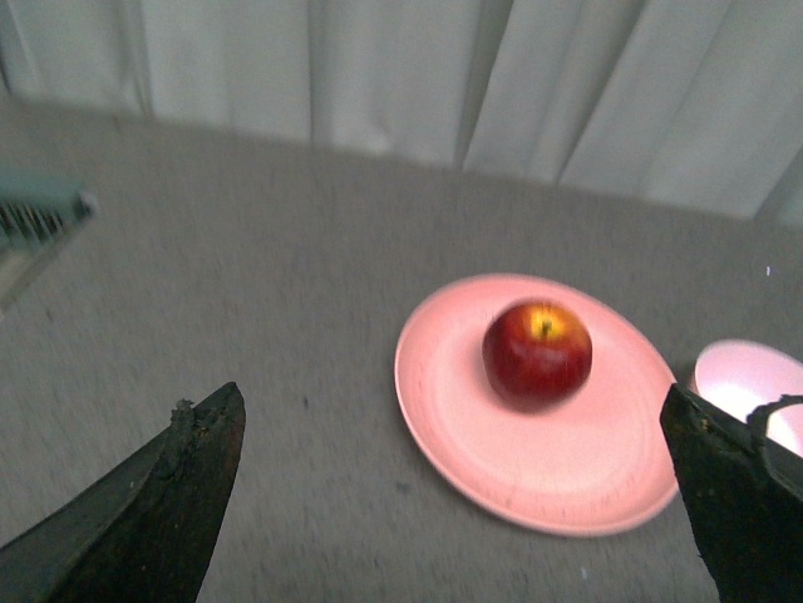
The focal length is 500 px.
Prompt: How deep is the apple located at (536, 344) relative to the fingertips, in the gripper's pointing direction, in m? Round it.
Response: Around 0.21 m forward.

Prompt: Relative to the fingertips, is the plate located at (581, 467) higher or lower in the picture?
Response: In the picture, the plate located at (581, 467) appears lower than the fingertips.

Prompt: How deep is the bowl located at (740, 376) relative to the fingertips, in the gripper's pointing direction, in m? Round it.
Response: Around 0.26 m forward.

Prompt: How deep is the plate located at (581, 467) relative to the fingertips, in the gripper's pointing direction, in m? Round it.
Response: Around 0.18 m forward.

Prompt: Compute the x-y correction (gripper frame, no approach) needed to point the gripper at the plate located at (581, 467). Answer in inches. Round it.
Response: Move the gripper 5 in right and 8 in down.

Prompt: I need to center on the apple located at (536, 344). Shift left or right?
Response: Right, I think.

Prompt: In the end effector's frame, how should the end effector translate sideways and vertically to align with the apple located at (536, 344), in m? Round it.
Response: To center the apple located at (536, 344) on the tool axis, the gripper moves 0.08 m right and 0.13 m down.

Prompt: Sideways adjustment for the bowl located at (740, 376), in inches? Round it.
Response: Close to 11 in right.

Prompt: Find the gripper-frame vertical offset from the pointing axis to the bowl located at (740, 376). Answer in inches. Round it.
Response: In the tool frame, the vertical correction needed to align with the bowl located at (740, 376) is 8 in down.

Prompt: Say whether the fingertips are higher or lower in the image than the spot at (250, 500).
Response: In the image, the fingertips appear higher than the spot at (250, 500).

